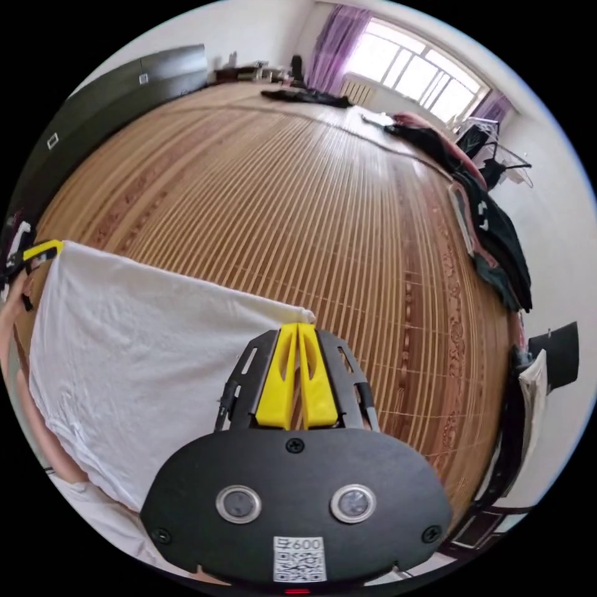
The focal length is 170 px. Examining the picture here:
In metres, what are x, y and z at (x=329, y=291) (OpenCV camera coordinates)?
(0.044, -0.019, 0.235)

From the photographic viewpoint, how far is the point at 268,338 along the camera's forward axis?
0.102m

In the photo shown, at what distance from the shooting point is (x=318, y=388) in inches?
2.77

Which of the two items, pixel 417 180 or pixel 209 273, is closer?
pixel 209 273

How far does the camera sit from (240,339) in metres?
0.193

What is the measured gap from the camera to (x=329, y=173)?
322 millimetres

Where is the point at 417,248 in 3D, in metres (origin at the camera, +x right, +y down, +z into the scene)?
(0.239, -0.114, 0.291)

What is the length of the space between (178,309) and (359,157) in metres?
0.566

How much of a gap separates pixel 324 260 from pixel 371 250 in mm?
93

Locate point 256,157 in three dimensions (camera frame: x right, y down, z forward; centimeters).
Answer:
(-9.1, -32.5, 29.9)

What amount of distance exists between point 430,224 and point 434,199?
147mm

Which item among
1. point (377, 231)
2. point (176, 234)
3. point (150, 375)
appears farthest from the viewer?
point (377, 231)

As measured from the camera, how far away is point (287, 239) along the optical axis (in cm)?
24.8

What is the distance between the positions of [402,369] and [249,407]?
0.774 ft

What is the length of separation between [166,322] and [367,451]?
0.234 m

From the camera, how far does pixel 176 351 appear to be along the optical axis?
0.175 meters

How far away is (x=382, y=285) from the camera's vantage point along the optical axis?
255mm

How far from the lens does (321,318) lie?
0.221 m

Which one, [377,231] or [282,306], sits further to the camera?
[377,231]

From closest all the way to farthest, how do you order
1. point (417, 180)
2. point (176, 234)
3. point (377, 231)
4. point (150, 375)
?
point (150, 375) < point (176, 234) < point (377, 231) < point (417, 180)

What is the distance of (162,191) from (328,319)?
38.7 cm

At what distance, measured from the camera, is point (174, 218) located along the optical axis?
0.225m

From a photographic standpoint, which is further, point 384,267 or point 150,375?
point 384,267
